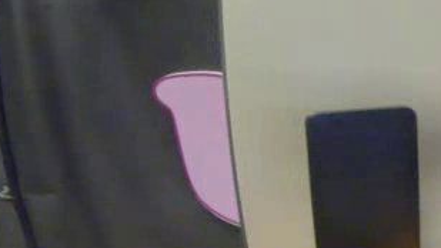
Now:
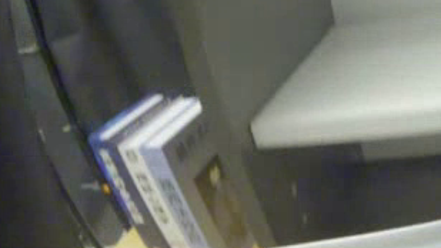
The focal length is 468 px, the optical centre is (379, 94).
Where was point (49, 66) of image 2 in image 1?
[20, 215]
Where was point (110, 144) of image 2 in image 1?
out of view
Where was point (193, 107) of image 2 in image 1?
out of view
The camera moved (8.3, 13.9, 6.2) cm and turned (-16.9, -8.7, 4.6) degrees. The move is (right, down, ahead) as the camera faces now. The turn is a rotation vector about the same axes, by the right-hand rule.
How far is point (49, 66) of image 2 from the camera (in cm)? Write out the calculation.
Match in image 1: (20, 215)
Lens distortion: too large to triangulate
Estimated depth: about 69.5 cm
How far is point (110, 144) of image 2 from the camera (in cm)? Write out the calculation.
Match in image 1: out of view, so can't triangulate
Estimated depth: about 44.1 cm
